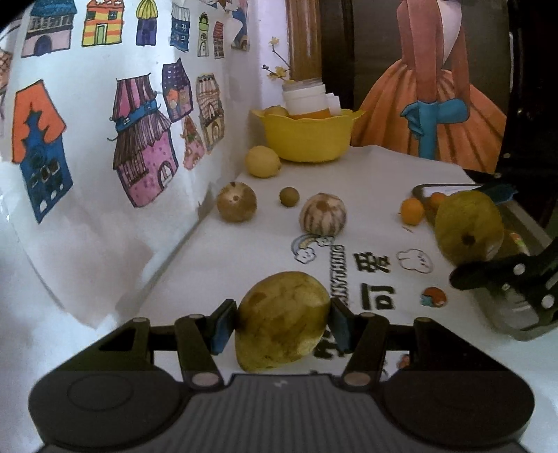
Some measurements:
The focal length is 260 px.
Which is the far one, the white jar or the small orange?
white jar
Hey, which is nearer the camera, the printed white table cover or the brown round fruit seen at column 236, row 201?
brown round fruit
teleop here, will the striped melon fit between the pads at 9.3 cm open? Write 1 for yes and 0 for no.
1
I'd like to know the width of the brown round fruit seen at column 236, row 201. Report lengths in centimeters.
4.9
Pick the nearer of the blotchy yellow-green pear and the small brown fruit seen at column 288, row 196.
blotchy yellow-green pear
